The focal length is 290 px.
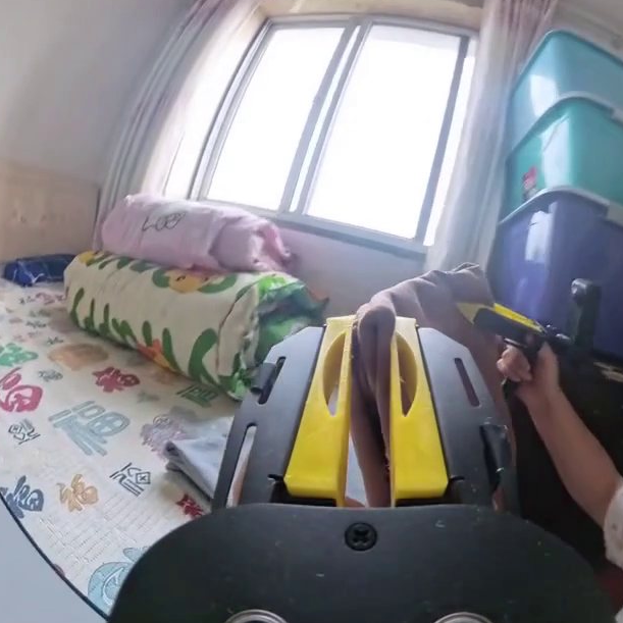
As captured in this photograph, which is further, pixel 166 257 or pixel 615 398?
pixel 166 257

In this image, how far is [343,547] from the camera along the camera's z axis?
45 millimetres

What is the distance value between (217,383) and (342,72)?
7.107 feet

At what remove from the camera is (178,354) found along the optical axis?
0.921 metres

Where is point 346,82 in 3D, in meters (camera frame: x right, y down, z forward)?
(0.168, -1.652, 1.673)

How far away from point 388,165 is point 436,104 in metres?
0.573

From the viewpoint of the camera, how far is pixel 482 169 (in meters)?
1.066

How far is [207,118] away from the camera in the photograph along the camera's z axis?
1940 millimetres

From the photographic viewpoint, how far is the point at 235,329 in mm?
881

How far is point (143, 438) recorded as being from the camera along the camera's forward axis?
633 mm

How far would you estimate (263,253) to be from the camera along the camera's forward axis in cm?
115.7

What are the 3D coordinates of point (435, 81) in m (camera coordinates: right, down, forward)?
(0.772, -1.617, 1.470)

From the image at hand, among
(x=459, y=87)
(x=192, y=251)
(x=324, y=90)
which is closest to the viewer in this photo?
(x=192, y=251)

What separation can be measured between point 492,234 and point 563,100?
64.3 centimetres

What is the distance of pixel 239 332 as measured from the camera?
87.9 centimetres

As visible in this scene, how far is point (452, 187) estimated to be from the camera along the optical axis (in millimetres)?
1166

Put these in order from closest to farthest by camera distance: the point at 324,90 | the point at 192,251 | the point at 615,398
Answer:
the point at 615,398
the point at 192,251
the point at 324,90

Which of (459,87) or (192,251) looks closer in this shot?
(192,251)

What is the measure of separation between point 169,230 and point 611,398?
166.4 cm

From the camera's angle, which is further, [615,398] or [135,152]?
[135,152]

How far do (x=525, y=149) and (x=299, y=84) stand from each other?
1761mm

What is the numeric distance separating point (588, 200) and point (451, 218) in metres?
0.673

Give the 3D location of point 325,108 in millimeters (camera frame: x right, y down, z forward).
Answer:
(39, -1427, 1738)
